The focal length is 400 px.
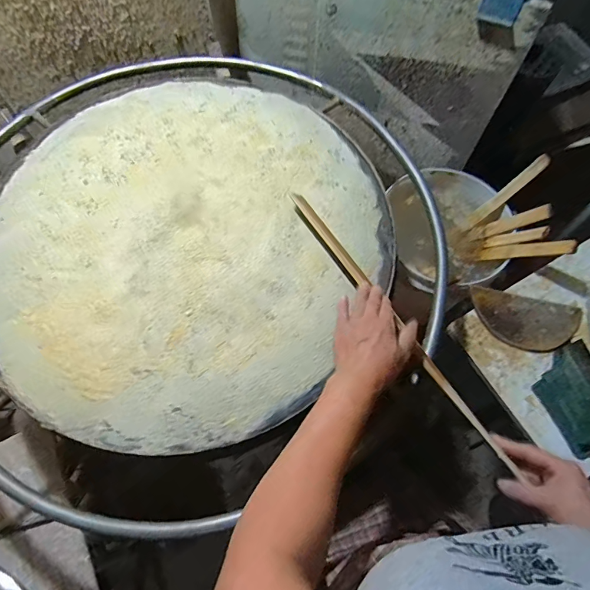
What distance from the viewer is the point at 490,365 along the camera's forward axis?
711 millimetres

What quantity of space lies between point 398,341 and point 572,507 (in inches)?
9.63

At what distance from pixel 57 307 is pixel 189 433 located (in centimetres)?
26.6

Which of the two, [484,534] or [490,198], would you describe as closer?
[484,534]

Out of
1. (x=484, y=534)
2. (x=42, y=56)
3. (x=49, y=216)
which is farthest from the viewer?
(x=42, y=56)

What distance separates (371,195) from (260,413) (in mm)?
382

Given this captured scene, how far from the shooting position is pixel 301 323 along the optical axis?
0.560 meters

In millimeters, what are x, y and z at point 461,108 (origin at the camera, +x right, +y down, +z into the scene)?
(361, -405, 872)

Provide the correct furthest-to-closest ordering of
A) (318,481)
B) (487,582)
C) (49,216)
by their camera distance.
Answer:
(49,216), (318,481), (487,582)

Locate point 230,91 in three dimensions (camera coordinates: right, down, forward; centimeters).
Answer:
(-11.8, -37.1, 73.0)

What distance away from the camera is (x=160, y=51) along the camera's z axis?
0.895m

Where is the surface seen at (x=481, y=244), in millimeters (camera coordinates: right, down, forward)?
(396, -108, 852)

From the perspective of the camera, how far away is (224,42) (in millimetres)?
934

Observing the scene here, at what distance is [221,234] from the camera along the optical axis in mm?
608

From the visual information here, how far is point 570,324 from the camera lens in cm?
73.6

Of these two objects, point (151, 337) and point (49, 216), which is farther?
point (49, 216)

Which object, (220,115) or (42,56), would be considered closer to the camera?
(220,115)

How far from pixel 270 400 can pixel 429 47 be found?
2.489ft

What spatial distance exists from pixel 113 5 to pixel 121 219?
487mm

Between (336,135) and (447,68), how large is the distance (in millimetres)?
327

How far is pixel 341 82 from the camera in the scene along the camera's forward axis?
3.029 ft

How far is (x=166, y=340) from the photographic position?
0.545 meters

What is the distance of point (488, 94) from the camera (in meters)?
0.822
